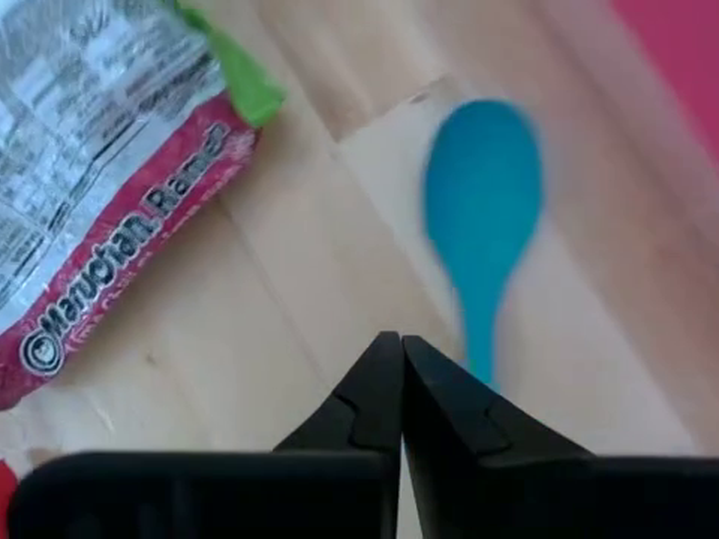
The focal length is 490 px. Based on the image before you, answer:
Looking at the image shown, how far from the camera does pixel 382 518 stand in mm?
37

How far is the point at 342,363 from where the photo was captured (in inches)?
6.31

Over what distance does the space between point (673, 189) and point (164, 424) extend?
7.21 inches

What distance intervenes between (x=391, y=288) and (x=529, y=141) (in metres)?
0.065

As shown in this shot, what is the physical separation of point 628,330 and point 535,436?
0.346 feet

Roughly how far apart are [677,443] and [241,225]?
154 mm

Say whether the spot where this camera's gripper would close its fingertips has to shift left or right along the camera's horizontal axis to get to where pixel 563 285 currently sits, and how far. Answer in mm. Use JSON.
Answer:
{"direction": "right", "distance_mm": 54}

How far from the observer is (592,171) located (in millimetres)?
154

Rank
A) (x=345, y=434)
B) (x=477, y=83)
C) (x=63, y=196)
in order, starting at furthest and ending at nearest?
1. (x=477, y=83)
2. (x=63, y=196)
3. (x=345, y=434)

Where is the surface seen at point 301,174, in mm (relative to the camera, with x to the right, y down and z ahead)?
(-20, -32, 167)

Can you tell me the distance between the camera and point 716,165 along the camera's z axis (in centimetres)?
14.8

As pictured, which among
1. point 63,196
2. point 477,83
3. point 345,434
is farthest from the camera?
point 477,83

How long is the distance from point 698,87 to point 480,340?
0.339 ft

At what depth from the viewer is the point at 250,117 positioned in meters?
0.145

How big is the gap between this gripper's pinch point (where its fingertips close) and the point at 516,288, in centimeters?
6.2

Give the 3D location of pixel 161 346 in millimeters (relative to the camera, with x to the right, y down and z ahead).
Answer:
(-69, 27, 169)

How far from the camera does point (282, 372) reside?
0.163 metres

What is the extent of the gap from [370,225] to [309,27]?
7.3 centimetres

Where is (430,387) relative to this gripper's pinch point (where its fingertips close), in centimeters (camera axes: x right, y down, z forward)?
(0.1, 0.0, -3.1)

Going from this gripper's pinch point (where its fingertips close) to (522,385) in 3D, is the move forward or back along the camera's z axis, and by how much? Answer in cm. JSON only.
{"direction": "forward", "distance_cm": 4.3}

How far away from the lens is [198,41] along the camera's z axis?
0.480ft

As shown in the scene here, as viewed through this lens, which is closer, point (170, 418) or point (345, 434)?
point (345, 434)

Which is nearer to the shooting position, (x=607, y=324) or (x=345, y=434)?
(x=345, y=434)

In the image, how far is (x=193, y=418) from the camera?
16.6 cm

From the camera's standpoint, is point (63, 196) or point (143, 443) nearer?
point (63, 196)

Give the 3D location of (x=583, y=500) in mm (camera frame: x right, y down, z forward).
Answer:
(17, 17, 36)

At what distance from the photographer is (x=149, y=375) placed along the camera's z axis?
169 mm
